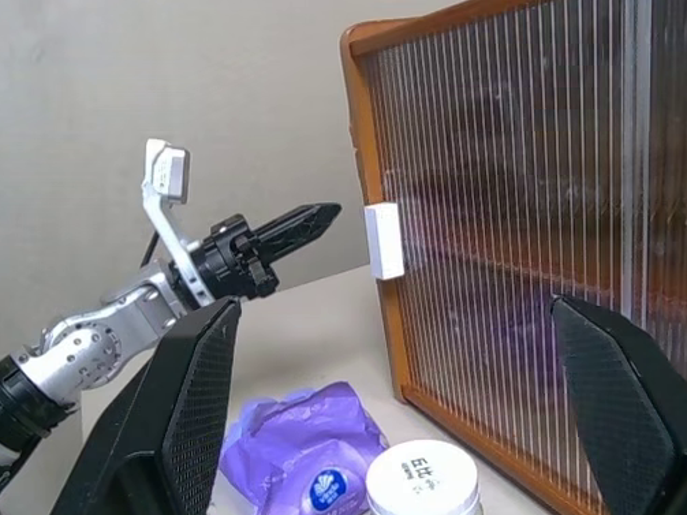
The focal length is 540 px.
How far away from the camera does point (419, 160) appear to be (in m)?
0.34

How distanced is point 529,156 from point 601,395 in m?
0.19

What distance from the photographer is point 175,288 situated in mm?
381

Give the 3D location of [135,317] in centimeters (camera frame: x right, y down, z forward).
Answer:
(-14.3, 4.2, 37.1)

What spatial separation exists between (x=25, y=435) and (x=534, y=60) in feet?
1.22

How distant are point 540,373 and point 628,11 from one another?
0.18 metres

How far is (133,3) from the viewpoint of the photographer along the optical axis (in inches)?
34.28

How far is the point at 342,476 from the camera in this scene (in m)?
0.31

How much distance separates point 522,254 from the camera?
0.909 feet

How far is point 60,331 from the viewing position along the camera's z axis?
1.172 ft

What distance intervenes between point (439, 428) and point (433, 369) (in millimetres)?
48

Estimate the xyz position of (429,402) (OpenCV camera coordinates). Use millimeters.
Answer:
(66, 110, 404)

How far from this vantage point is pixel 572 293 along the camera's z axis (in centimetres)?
25.2

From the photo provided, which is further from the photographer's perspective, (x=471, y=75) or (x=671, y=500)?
(x=471, y=75)

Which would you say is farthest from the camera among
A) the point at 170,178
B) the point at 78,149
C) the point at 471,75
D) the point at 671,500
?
the point at 78,149

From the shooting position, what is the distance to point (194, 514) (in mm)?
77

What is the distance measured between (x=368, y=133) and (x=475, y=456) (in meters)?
0.24

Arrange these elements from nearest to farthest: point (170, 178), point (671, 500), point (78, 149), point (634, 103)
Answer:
point (671, 500) < point (634, 103) < point (170, 178) < point (78, 149)

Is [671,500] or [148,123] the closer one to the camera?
[671,500]

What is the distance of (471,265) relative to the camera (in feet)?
1.05

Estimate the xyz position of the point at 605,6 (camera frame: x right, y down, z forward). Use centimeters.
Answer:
(9.9, -9.4, 20.3)

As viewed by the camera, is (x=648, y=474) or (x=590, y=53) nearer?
(x=648, y=474)

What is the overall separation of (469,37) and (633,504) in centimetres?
24.6
